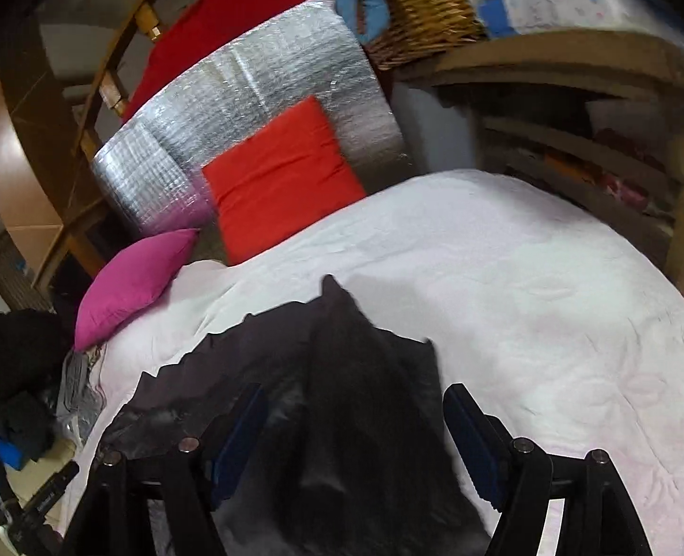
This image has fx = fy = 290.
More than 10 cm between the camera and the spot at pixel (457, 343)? yes
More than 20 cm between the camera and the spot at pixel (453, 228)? yes
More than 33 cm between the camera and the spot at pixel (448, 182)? yes
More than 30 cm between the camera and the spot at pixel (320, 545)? no
